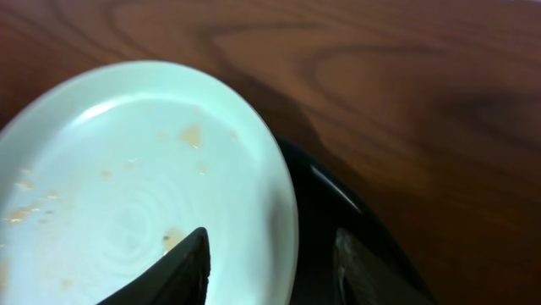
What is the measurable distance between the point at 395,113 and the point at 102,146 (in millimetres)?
188

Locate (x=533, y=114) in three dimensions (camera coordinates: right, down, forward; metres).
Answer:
(0.162, -0.022, 0.166)

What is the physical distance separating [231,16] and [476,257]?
238 millimetres

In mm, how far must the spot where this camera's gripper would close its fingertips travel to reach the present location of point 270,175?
43

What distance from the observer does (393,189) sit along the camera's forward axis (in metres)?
0.160

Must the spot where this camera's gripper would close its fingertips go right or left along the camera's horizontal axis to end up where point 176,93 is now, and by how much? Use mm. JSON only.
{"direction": "left", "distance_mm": 54}

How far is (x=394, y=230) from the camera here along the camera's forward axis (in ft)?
0.498

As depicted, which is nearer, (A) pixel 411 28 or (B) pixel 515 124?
(B) pixel 515 124

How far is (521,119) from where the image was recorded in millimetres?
166

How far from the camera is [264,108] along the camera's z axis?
193 mm

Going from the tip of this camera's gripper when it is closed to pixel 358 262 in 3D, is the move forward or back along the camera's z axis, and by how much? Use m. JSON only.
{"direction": "back", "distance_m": 0.023}

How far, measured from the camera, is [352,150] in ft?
0.566

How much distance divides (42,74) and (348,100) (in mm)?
258

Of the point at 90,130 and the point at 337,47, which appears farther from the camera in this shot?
the point at 337,47

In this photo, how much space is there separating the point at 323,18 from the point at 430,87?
0.098 metres

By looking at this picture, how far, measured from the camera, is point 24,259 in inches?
6.19

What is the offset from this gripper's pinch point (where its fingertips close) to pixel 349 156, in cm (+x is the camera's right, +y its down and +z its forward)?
(5.1, -3.2, 7.6)

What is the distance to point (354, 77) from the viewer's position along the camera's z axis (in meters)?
0.193

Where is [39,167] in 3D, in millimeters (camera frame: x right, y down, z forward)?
(-142, 10, 168)

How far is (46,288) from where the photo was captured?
15.2 cm

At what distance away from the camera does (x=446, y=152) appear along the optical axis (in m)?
0.164

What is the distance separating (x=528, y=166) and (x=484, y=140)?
0.025m

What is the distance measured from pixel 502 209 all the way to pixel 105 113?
0.238 metres

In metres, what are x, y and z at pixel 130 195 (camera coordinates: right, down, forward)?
(-0.083, 0.027, 0.166)

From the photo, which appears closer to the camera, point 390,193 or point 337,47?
point 390,193
